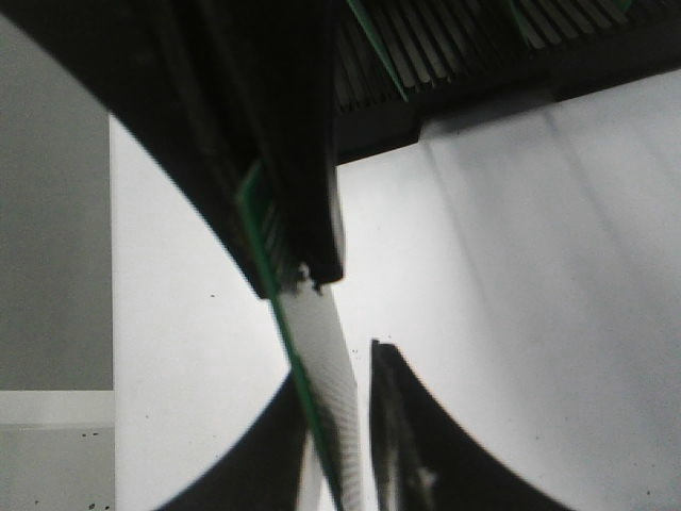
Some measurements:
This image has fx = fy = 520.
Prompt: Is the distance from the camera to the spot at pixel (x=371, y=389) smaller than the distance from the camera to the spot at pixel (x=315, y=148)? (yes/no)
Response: No

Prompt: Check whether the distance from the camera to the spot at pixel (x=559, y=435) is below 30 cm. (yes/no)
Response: Yes

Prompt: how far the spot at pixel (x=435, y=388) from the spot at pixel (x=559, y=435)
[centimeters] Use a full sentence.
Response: Measured point to point, the spot at pixel (x=435, y=388) and the spot at pixel (x=559, y=435) are 5.5 cm apart.

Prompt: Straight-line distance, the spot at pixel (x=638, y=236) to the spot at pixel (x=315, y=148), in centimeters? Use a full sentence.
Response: Between the spot at pixel (x=638, y=236) and the spot at pixel (x=315, y=148), the distance is 24.3 cm.

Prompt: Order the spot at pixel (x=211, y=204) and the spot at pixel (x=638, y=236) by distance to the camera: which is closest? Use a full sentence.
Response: Of the spot at pixel (x=211, y=204) and the spot at pixel (x=638, y=236), the lower depth value goes to the spot at pixel (x=211, y=204).

